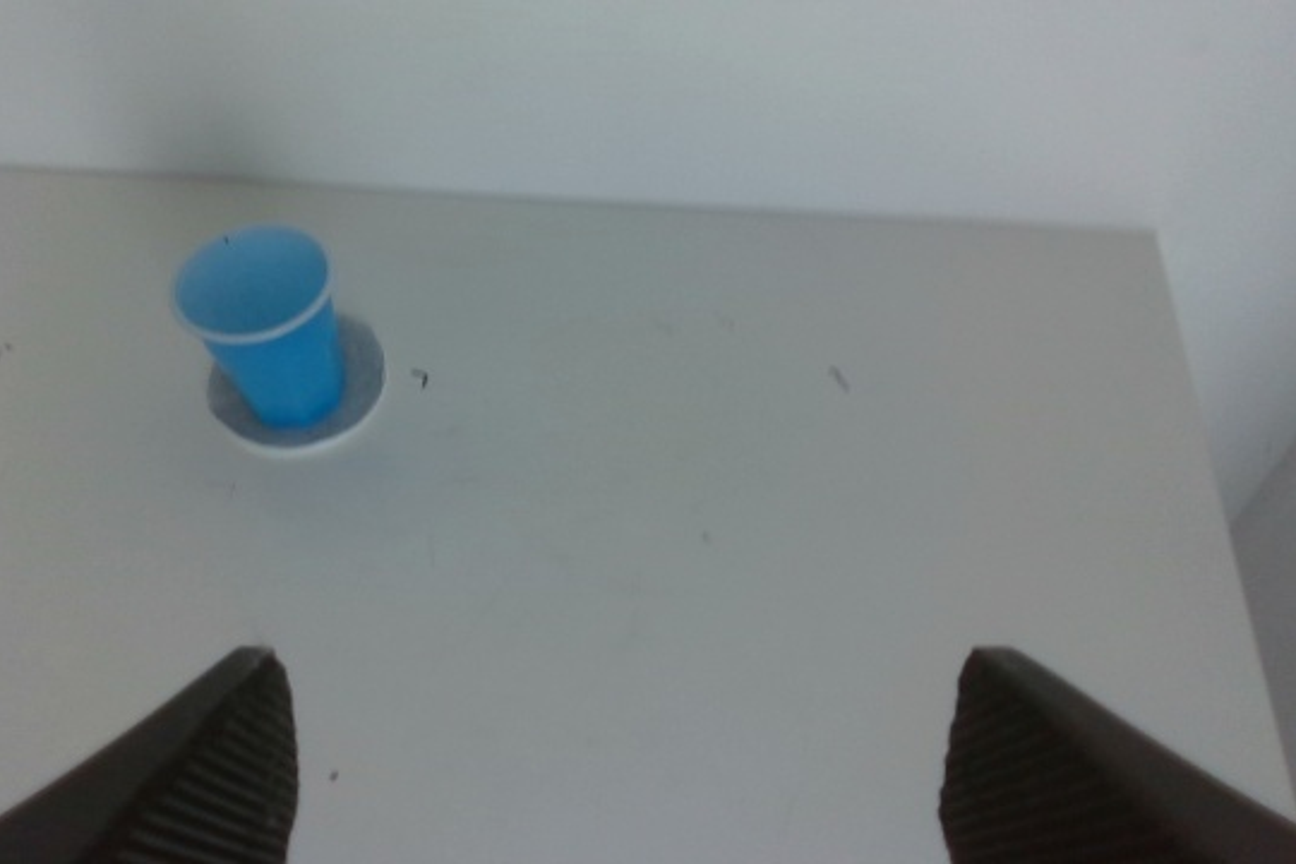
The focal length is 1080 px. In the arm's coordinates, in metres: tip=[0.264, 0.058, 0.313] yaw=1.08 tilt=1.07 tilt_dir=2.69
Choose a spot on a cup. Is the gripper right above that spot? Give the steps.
Cup: at (250, 284)
Where the gripper would land: below the image
Gap right in the image: about -0.161 m
Gap up in the image: about 0.306 m
Image right, in the arm's axes = (cos(yaw), sin(yaw)) = (cos(1.08), sin(1.08)) = (0.471, 0.882)
Image up, in the arm's axes = (-sin(yaw), cos(yaw)) = (-0.882, 0.471)
Move = gap right * image right + gap up * image up = -0.161 * (0.471, 0.882) + 0.306 * (-0.882, 0.471) = (-0.346, 0.002) m
New position = tip + move = (0.264, 0.058) + (-0.346, 0.002) = (-0.082, 0.060) m
Length of the move = sqrt((-0.346)^2 + 0.002^2) = 0.346 m
Lined up (within 0.02 m)? 0.346 >= 0.02, so no
